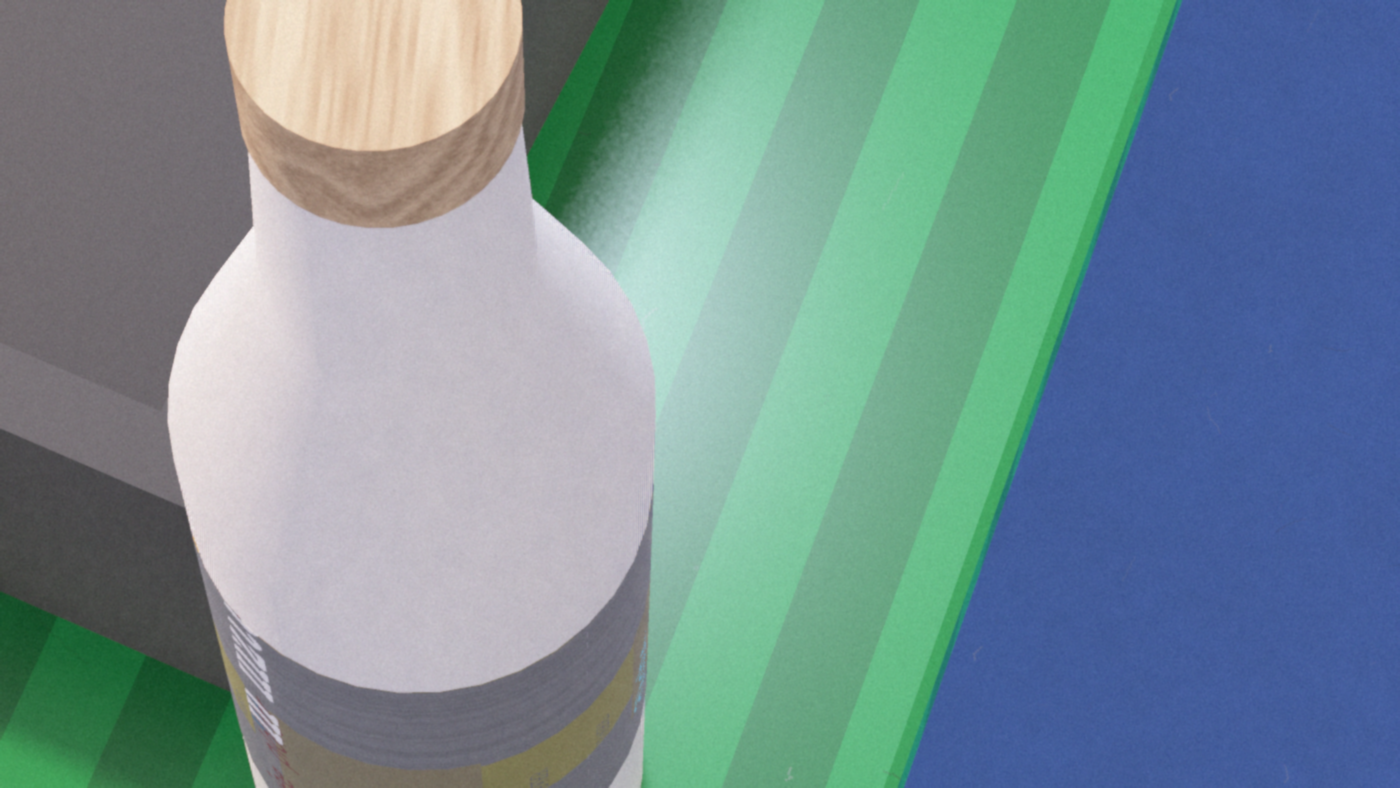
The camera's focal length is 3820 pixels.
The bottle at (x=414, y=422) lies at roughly 43.2 cm from the camera.
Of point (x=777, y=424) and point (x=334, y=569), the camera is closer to point (x=334, y=569).
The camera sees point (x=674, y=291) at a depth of 63.0 cm.
